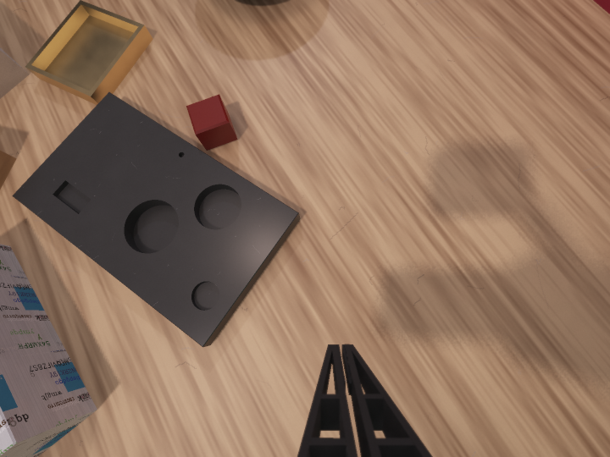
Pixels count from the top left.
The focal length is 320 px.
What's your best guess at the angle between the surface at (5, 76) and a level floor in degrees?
90 degrees
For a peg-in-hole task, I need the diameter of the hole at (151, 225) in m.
0.040 m
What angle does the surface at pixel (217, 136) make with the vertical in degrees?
0 degrees
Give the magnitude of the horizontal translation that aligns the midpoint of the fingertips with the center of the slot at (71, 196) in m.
0.216 m
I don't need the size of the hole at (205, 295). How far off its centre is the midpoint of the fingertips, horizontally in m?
0.088 m
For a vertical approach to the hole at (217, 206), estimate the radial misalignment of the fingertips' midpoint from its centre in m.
0.119 m
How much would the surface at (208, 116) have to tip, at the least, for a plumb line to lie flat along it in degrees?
90 degrees
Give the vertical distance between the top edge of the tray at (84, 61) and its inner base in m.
0.011 m
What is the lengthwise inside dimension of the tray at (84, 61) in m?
0.072 m
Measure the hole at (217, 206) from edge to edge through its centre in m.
0.035 m
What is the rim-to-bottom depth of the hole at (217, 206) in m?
0.010 m
